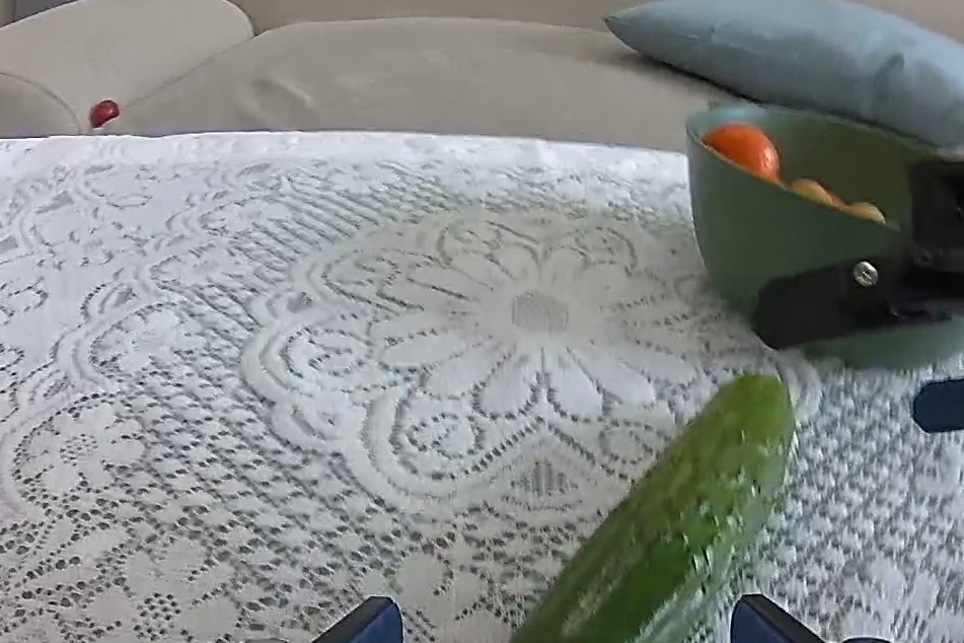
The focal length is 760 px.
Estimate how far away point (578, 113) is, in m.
0.648
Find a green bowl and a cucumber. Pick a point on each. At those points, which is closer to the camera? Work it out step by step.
Green bowl: at (761, 230), depth ≈ 30.8 cm
Cucumber: at (632, 592), depth ≈ 17.9 cm
Depths: 17.9 < 30.8
Closer to the camera: cucumber
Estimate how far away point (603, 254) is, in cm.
40.9
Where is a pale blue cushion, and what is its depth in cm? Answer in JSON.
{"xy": [806, 52], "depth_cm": 72.2}
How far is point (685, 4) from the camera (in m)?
0.774
